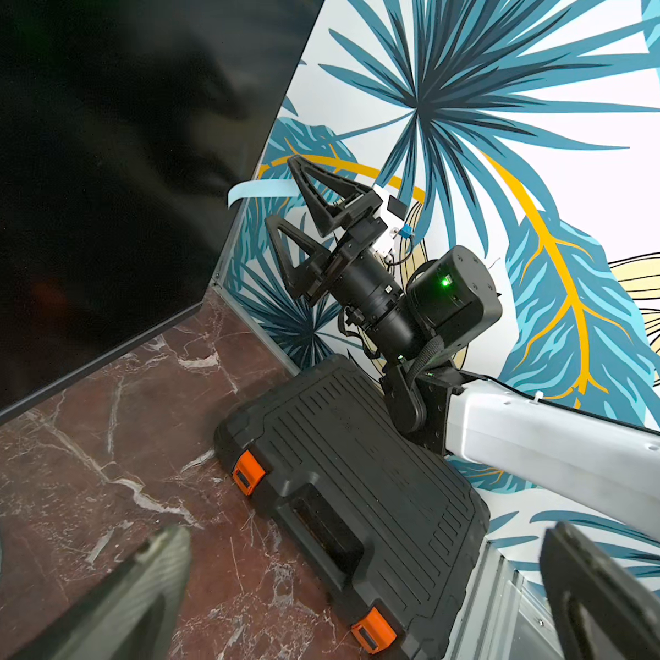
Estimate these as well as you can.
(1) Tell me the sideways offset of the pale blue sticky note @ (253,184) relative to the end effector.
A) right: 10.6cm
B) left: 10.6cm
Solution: B
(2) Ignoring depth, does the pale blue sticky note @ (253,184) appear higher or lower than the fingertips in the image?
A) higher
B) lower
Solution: A
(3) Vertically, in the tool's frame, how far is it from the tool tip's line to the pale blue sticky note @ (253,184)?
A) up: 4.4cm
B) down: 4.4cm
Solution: A
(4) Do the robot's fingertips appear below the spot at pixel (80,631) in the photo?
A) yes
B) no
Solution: B
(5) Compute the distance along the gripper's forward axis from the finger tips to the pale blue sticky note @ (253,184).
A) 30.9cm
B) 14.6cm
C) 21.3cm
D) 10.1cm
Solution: A
